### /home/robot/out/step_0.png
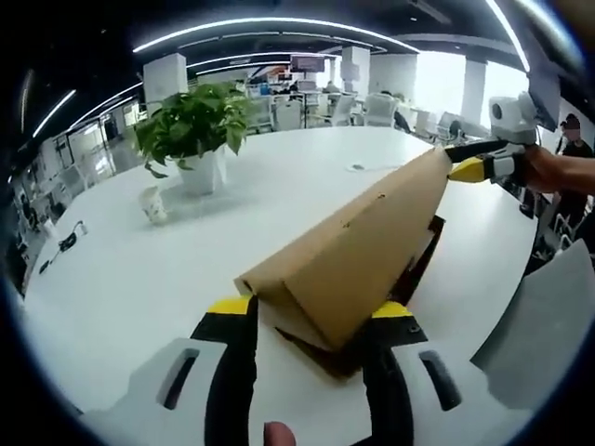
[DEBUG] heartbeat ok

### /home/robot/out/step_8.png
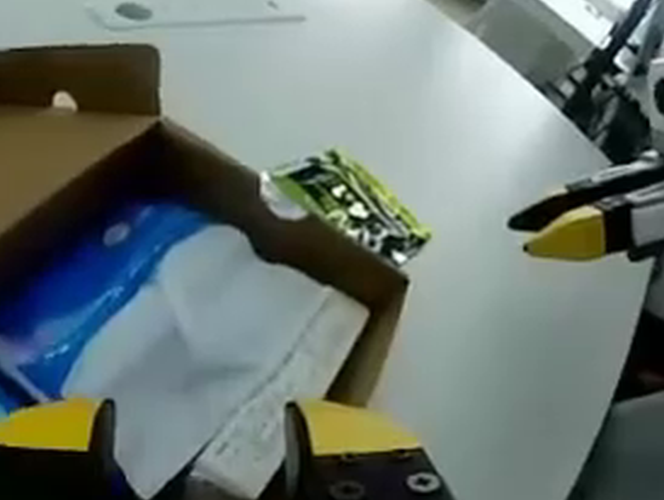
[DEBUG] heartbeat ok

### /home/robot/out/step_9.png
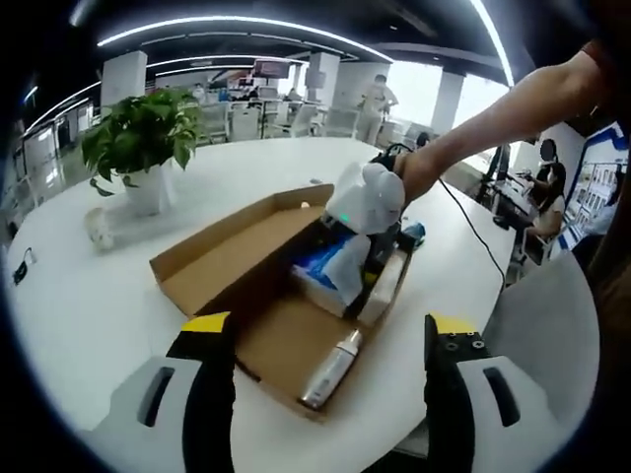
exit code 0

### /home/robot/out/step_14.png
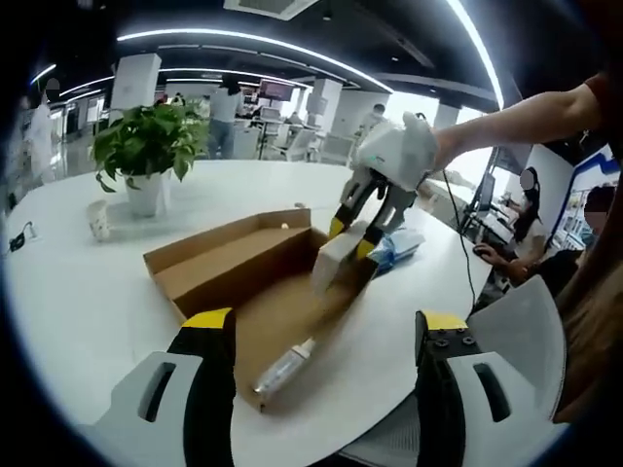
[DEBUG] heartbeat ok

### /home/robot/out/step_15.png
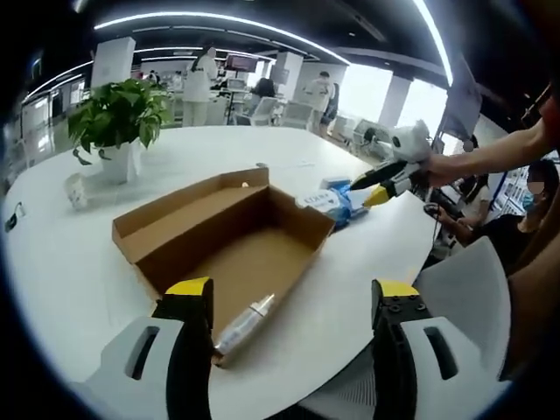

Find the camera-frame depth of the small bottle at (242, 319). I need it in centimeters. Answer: From the look of it, the small bottle at (242, 319) is 20.2 centimeters from the camera.
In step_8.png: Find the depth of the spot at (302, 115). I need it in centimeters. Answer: The spot at (302, 115) has a depth from the camera of 46.7 centimeters.
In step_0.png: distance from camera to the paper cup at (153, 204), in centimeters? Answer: Along the camera's viewing axis, the paper cup at (153, 204) is 37.7 centimeters out.
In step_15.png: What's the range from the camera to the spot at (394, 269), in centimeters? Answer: The estimated depth of the spot at (394, 269) from the camera is 37.3 centimeters.
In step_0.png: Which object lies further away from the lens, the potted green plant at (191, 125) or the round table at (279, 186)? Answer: As for the potted green plant at (191, 125) and the round table at (279, 186), the farther away is the round table.
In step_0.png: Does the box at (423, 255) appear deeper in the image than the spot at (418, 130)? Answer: no
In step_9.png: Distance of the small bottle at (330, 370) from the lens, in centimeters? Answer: The small bottle at (330, 370) is at a depth of 19.3 centimeters.
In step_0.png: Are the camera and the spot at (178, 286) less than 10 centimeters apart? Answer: no
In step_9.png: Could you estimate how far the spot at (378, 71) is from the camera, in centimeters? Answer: From the look of it, the spot at (378, 71) is 474.4 centimeters from the camera.
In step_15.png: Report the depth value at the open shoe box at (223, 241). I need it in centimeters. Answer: The z-distance from the camera to the open shoe box at (223, 241) is 31.5 centimeters.
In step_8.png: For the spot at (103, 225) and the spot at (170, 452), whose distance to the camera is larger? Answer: Given the spot at (103, 225) and the spot at (170, 452), the farther one from the lens is the spot at (103, 225).
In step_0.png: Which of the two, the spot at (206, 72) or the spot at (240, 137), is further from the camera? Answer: From the camera's viewpoint, the farther of the spot at (206, 72) and the spot at (240, 137) is the spot at (206, 72).
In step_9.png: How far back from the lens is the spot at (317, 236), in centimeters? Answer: The estimated depth of the spot at (317, 236) from the camera is 33.5 centimeters.
